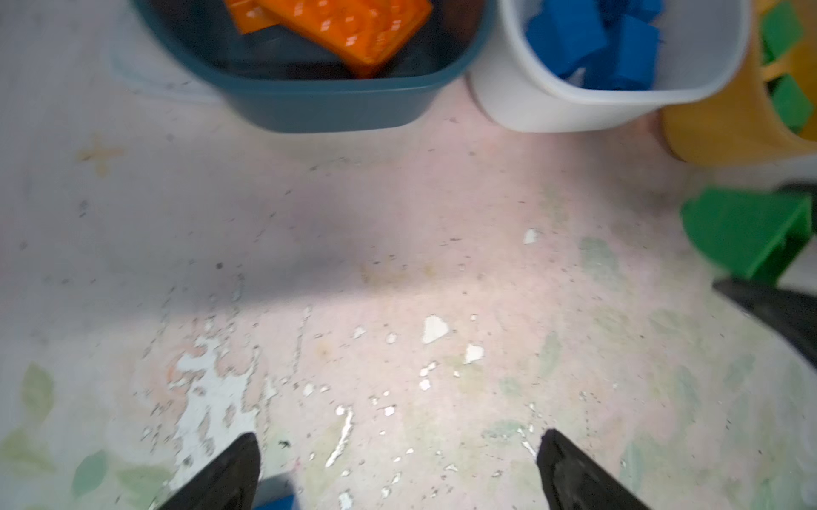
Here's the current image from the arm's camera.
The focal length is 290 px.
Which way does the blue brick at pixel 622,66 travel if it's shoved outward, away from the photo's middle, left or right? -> right
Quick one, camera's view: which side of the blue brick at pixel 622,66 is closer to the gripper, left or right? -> left
